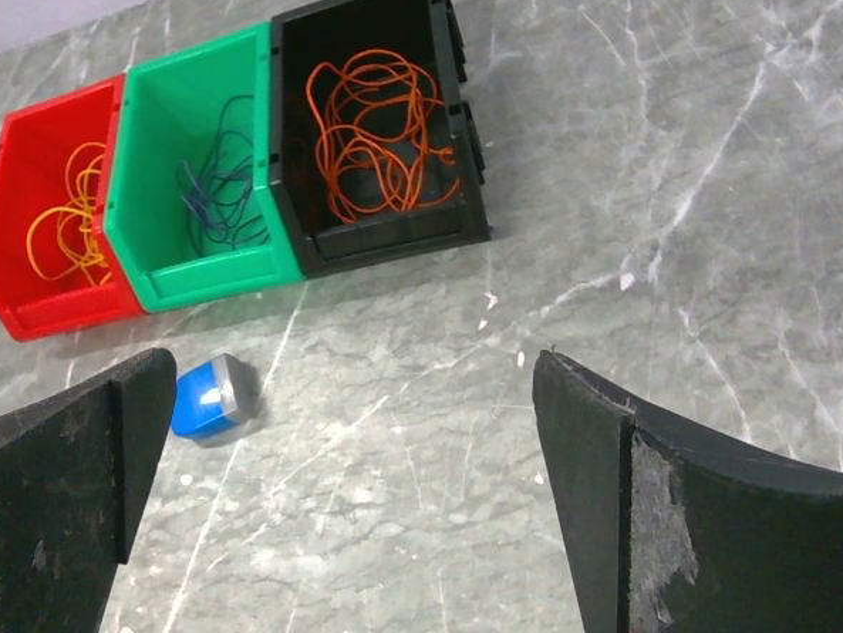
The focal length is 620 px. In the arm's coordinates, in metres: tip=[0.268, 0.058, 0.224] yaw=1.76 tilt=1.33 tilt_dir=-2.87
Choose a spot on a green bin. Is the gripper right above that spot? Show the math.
Green bin: at (182, 273)
Where the gripper would land: (498, 486)
Error right in the image ≈ -0.190 m
Error up in the image ≈ 0.138 m
Image right, in the arm's axes = (cos(yaw), sin(yaw)) = (cos(1.76), sin(1.76)) = (-0.188, 0.982)
Image up, in the arm's axes = (-sin(yaw), cos(yaw)) = (-0.982, -0.188)
Move = error right × image right + error up × image up = -0.190 × (-0.188, 0.982) + 0.138 × (-0.982, -0.188) = (-0.100, -0.213) m
Goal = tip + move = (0.268, 0.058) + (-0.100, -0.213) = (0.168, -0.155) m
Length of the move = √((-0.100)² + (-0.213)²) = 0.235 m
Lined up (within 0.02 m)? 0.235 ≥ 0.02, so no
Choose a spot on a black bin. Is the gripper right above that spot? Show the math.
Black bin: at (393, 14)
Where the gripper would land: (498, 486)
Error right in the image ≈ -0.036 m
Error up in the image ≈ 0.304 m
Image right, in the arm's axes = (cos(yaw), sin(yaw)) = (cos(1.76), sin(1.76)) = (-0.188, 0.982)
Image up, in the arm's axes = (-sin(yaw), cos(yaw)) = (-0.982, -0.188)
Move = error right × image right + error up × image up = -0.036 × (-0.188, 0.982) + 0.304 × (-0.982, -0.188) = (-0.292, -0.093) m
Goal = tip + move = (0.268, 0.058) + (-0.292, -0.093) = (-0.024, -0.035) m
Length of the move = √((-0.292)² + (-0.093)²) = 0.306 m
Lined up (within 0.02 m)? 0.306 ≥ 0.02, so no
